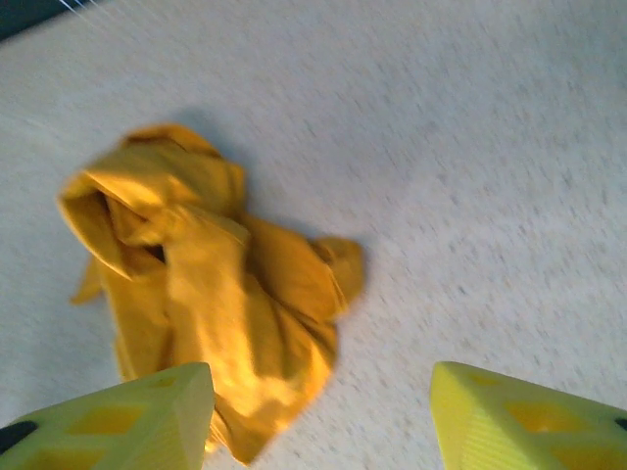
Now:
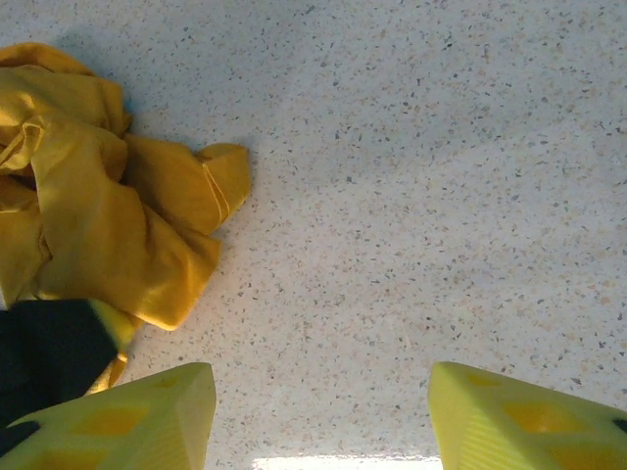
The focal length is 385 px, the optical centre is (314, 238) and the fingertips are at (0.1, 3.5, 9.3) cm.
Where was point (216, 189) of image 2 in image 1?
[335, 285]
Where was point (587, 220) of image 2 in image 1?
out of view
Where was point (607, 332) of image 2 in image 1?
out of view
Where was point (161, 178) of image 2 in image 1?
[276, 263]
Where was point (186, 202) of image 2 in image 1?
[300, 289]
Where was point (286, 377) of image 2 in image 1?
out of view
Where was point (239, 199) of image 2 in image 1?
[353, 294]
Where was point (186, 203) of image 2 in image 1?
[300, 290]
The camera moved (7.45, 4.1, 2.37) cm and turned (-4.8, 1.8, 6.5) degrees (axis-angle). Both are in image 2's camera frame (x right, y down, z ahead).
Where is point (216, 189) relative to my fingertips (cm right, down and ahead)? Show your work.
In image 1: (335, 285)
Lens distortion: small
Corrected for the turn = (335, 285) rotated by (4.8, -1.8, -6.5) degrees = (326, 251)
Parallax in x = 326 − 216 = 110 px
Pixels from centre = 326 − 314 = 12 px
Depth = (focal length × move right − pixels from centre × move ahead) / parallax = (385 × 7.45 − 12 × 2.37) / 110 = (2868.25 − 28.44) / 110 = 2839.81 / 110 = 25.8 cm
Right of the camera = (x − centre x) × depth / focal length = (216 − 314) × 25.8 / 385 = -6.6 cm
Down from the camera = (y − centre y) × depth / focal length = (189 − 238) × 25.8 / 385 = -3.3 cm
From the fingertips = (right, down, depth) − fingertips = (-6.6, -3.3, 25.8) − (0.1, 3.5, 9.3) = (-6.7, -6.8, 16.5) cm
If I closed now, would that point be between the fingertips? no
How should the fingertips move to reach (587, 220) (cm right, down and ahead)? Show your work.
In image 1: out of view, so can't triangulate
Estimated depth ≈ 20.2 cm
Right of the camera ≈ 14.5 cm
Down from the camera ≈ -1.0 cm
From the fingertips = (right, down, depth) − fingertips = (14.5, -1.0, 20.2) − (0.1, 3.5, 9.3) = (14.4, -4.5, 10.9) cm
If I closed now, would that point be between the fingertips? no
